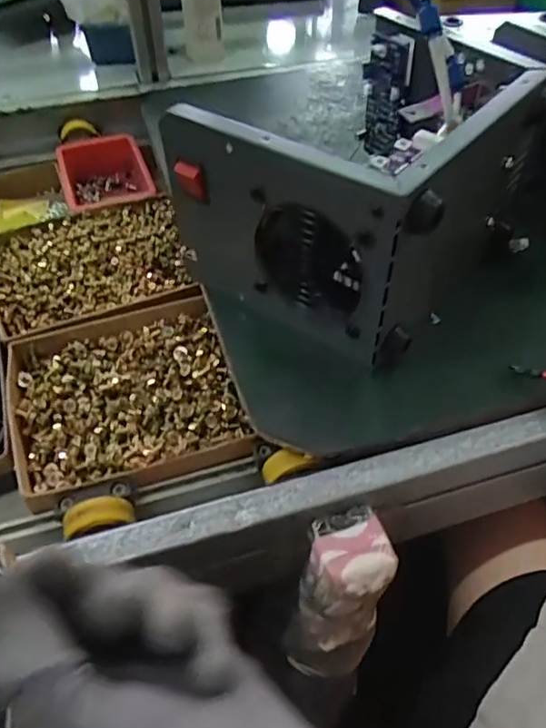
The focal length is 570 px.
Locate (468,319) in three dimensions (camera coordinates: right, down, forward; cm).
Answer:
(16.3, -3.7, 47.6)

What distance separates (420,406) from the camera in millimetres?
406

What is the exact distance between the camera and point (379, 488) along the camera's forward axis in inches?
14.47

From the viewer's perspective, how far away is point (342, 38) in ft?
3.247

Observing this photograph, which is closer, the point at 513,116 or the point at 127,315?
the point at 513,116

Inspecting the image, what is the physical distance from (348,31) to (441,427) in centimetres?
82.6

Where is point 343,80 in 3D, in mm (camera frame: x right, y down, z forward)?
(93, -373, 748)

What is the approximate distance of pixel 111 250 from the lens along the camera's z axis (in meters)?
0.567

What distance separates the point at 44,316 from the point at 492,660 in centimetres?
49.4

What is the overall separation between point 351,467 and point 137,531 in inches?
5.55

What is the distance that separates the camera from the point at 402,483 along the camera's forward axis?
1.218ft

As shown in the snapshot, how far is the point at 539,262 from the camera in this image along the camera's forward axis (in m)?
0.502

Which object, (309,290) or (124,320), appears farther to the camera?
(124,320)

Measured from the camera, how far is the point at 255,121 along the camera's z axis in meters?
0.715

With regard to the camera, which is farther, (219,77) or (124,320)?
(219,77)

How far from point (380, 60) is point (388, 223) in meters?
0.266

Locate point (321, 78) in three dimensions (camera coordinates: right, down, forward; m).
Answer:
(0.063, -0.373, 0.745)

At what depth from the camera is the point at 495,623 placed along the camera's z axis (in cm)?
48.4

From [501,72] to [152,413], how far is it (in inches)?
14.81

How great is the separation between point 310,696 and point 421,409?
268 mm

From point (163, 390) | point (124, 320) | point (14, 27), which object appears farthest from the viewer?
point (14, 27)

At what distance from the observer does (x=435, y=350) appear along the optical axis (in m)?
0.448

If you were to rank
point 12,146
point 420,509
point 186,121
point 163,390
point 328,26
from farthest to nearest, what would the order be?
point 328,26
point 12,146
point 163,390
point 420,509
point 186,121
